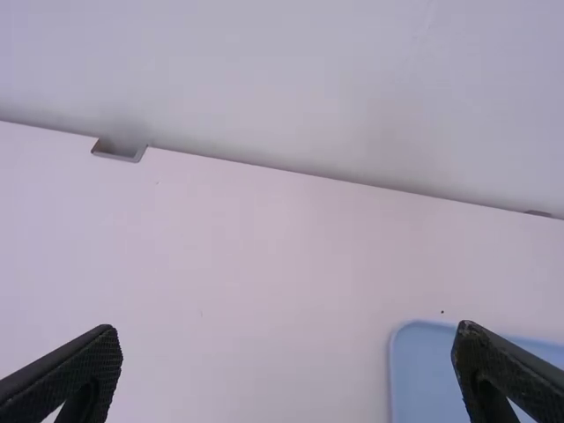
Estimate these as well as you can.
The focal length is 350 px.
Compare the depth of the spot at (468, 379) and the spot at (280, 186). Which is farther?
=> The spot at (280, 186)
For this photo, is the spot at (278, 256) or the spot at (429, 176) closer to the camera?
=> The spot at (278, 256)
Please compute the straight-line distance between the spot at (146, 321) and the spot at (429, 176).
=> 15.1 inches
Guess how far the spot at (513, 30) is from the lens.
=> 12.0 inches
What's the distance from my viewpoint to the spot at (146, 321)?
=> 12.9 inches
What's the z-distance of the spot at (263, 315) from the camera?
=> 13.6 inches
